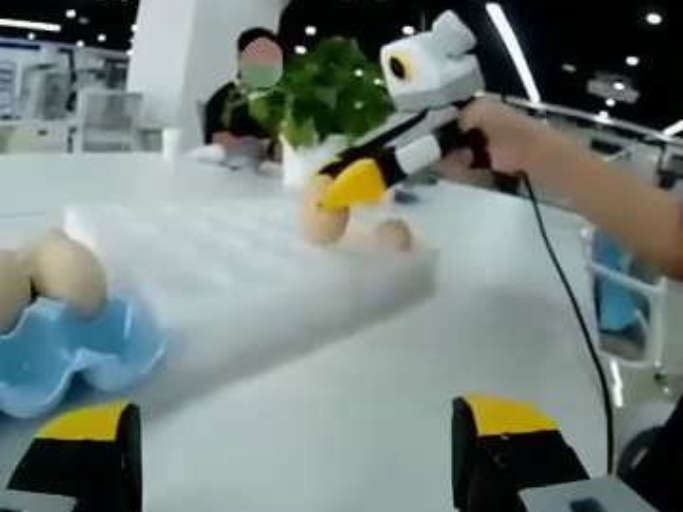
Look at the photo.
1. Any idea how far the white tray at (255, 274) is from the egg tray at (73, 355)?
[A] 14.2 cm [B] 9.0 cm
A
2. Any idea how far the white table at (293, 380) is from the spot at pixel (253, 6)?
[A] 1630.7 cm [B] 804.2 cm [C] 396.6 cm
C
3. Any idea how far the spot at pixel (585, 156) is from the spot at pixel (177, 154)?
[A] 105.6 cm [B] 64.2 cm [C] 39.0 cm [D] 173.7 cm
A
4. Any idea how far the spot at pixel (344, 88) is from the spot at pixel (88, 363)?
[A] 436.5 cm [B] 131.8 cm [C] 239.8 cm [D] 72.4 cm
D
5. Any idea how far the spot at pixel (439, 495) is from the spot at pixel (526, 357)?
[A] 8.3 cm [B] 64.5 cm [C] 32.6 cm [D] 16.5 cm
D
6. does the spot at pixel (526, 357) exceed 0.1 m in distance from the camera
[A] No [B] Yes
B
